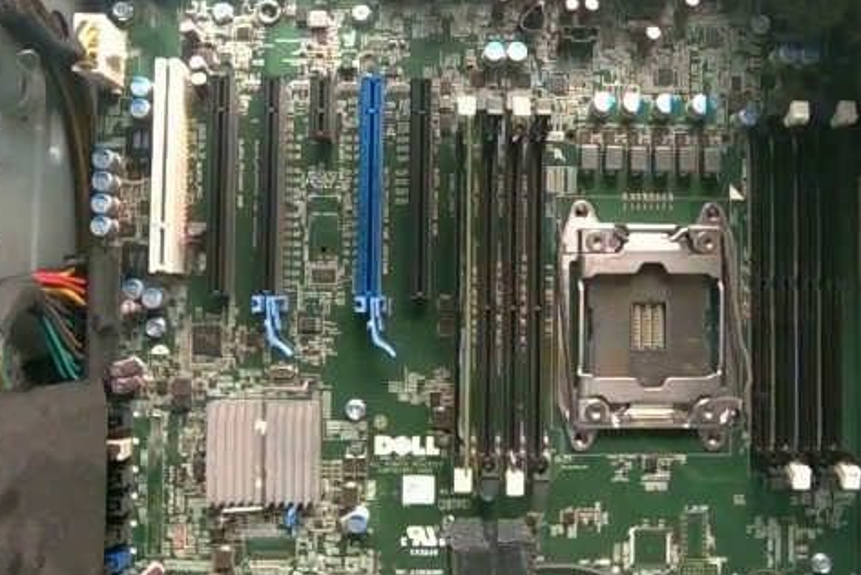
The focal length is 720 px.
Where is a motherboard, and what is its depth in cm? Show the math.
Position in the image: (487, 250)
Edges: (123, 312), (852, 295)
Apparent size = √((852 - 123)² + (312 - 295)²) = 729 px
True size ≈ 30.6 cm
Distance from the camera = focal length × true size / apparent size = 720 × 30.6 / 729 = 30.2 cm
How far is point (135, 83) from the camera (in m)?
0.29
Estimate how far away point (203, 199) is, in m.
0.30
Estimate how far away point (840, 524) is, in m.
0.30
